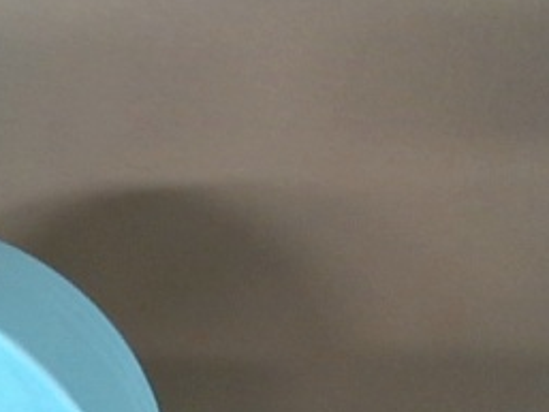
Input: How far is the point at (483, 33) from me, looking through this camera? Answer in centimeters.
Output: That's 18.7 cm.
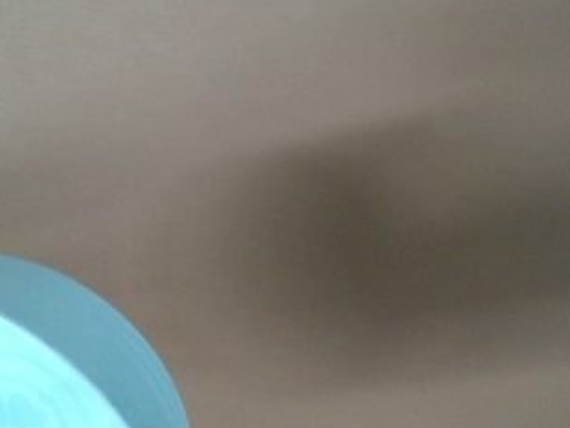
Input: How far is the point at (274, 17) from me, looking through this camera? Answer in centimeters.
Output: That's 29.4 cm.
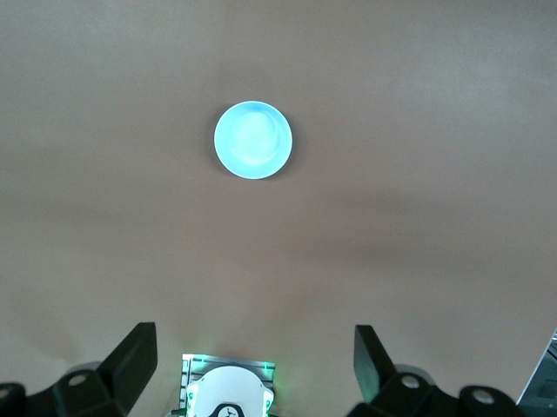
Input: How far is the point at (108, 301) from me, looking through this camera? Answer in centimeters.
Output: That's 65.4 cm.
